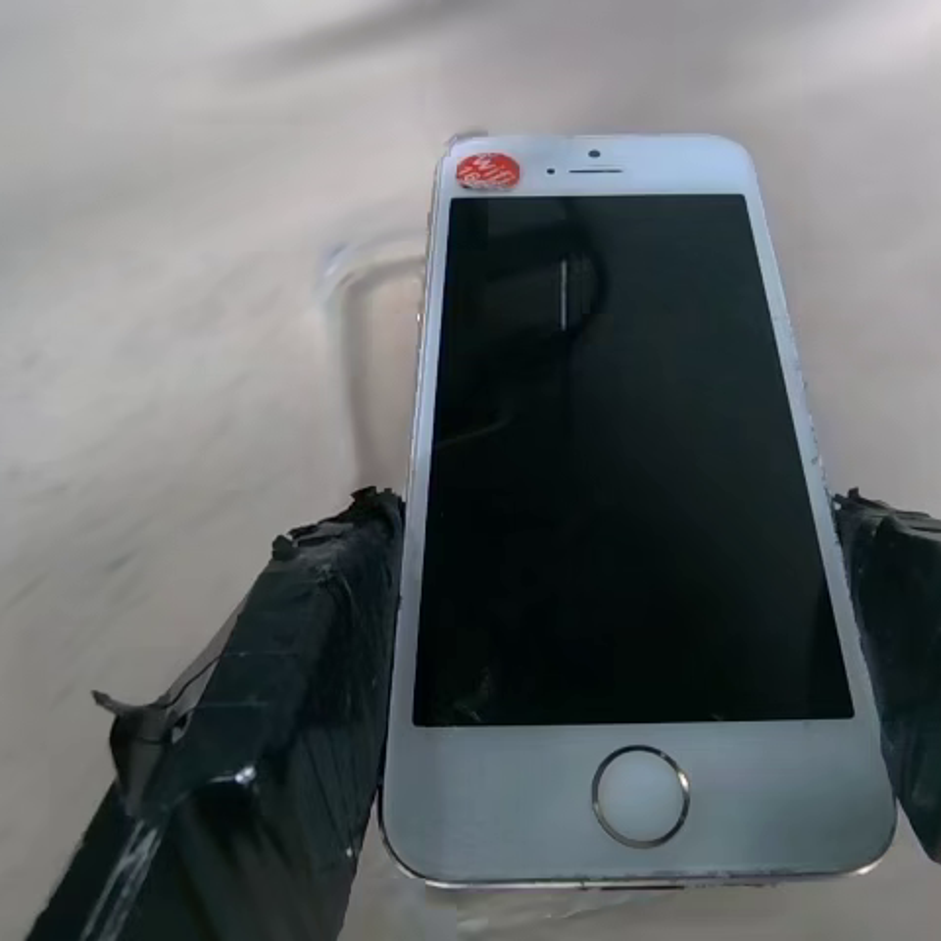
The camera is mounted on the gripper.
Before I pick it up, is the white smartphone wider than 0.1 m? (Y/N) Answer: N
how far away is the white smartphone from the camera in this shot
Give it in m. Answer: 0.088 m
